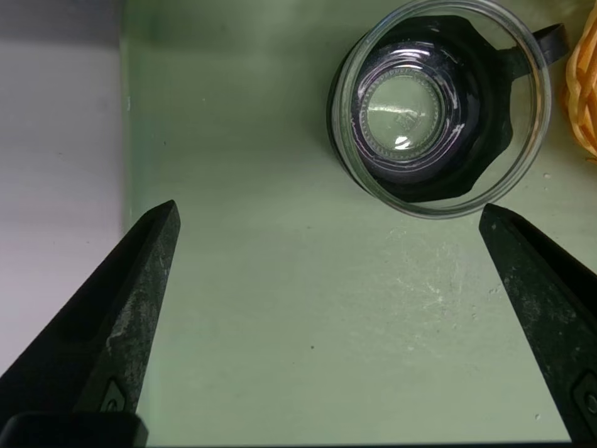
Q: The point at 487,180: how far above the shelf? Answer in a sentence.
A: Measured up from the shelf, the point at 487,180 is at 41 mm.
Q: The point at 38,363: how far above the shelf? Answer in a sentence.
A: Relative to the shelf, the height of the point at 38,363 is 125 mm.
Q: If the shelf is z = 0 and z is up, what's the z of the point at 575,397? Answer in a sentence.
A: Measured up from the shelf, the point at 575,397 is at 126 mm.
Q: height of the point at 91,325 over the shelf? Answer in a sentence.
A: Relative to the shelf, the height of the point at 91,325 is 117 mm.
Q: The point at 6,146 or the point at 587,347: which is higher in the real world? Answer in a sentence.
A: The one that's higher is the point at 587,347.
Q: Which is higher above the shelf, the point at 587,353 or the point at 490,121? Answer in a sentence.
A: The one that's higher is the point at 587,353.
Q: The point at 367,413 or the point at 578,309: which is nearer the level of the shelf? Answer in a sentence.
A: Of the point at 367,413 and the point at 578,309, the point at 367,413 is lower.
